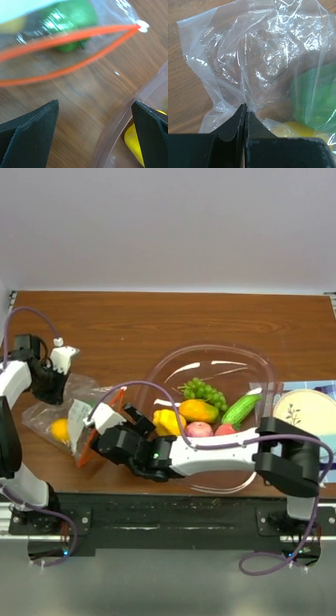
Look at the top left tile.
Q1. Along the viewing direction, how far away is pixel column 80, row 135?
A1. 22.0 centimeters

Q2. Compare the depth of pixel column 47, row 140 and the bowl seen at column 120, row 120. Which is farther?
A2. the bowl seen at column 120, row 120

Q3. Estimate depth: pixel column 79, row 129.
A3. 22.1 centimeters

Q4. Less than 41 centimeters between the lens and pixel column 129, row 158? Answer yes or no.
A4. yes

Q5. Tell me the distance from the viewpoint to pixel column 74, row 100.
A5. 22.4 centimeters

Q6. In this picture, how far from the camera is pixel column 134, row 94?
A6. 25.4 centimeters

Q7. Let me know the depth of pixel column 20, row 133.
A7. 7.7 centimeters

